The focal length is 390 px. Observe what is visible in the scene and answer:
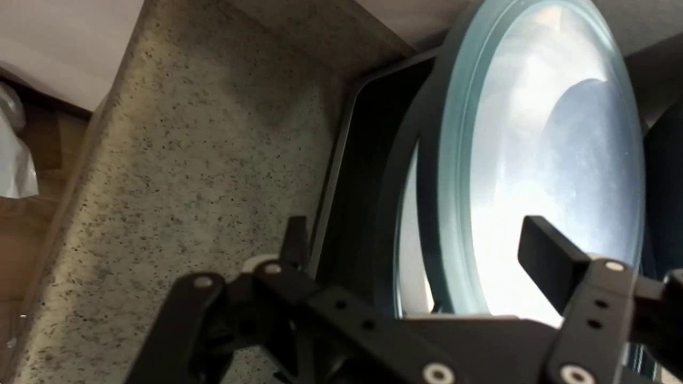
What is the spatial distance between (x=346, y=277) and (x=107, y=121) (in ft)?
0.852

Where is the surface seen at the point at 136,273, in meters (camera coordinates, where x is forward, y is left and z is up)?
(0.344, 0.182, -0.071)

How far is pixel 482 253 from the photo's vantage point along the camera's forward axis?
0.190 m

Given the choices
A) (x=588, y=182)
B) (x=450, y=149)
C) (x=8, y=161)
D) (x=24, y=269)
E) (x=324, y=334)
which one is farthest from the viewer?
(x=24, y=269)

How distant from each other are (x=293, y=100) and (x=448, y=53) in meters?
0.295

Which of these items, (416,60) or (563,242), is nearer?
(563,242)

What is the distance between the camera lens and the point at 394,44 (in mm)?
432

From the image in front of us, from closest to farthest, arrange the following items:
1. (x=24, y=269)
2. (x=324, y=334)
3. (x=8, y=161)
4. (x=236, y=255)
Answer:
(x=324, y=334), (x=236, y=255), (x=8, y=161), (x=24, y=269)

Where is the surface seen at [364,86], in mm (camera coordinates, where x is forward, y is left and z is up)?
(464, -24, 126)

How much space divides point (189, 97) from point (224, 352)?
32.6 cm

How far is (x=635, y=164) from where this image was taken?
11.50 inches

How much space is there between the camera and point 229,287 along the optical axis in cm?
11.3

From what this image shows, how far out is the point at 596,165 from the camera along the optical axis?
0.859 ft

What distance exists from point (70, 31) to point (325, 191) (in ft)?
1.772

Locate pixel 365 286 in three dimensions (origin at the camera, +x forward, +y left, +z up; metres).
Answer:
(0.375, -0.021, -0.090)

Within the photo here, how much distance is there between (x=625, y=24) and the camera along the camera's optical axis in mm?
354

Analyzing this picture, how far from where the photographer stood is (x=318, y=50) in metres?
0.463

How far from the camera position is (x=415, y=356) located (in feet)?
0.240

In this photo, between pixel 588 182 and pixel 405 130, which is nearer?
pixel 405 130

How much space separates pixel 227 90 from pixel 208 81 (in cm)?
2.0

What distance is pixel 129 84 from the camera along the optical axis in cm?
35.2

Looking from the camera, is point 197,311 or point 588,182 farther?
point 588,182

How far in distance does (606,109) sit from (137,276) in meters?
0.393
